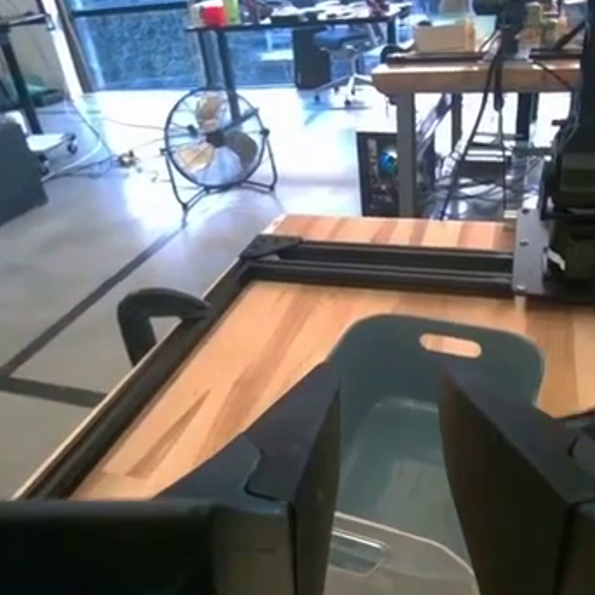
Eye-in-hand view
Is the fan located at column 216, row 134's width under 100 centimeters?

Yep.

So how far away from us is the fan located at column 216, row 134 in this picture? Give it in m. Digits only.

3.353

